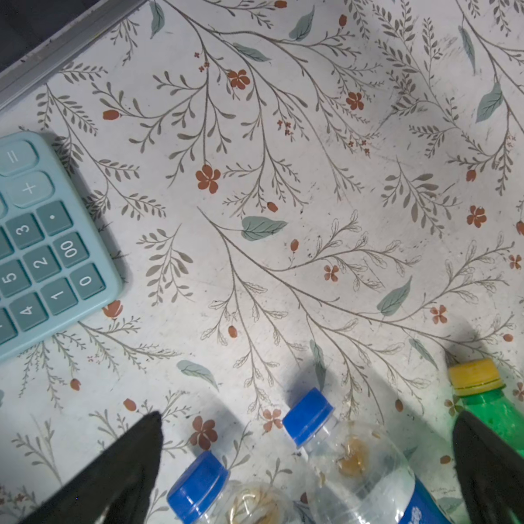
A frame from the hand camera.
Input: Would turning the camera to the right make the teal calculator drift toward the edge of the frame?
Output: Yes.
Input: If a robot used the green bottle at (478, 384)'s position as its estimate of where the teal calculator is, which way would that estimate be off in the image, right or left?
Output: Right.
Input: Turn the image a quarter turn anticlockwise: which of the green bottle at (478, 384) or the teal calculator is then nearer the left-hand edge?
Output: The teal calculator.
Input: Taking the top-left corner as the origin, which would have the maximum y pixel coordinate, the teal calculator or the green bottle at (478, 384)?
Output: The green bottle.
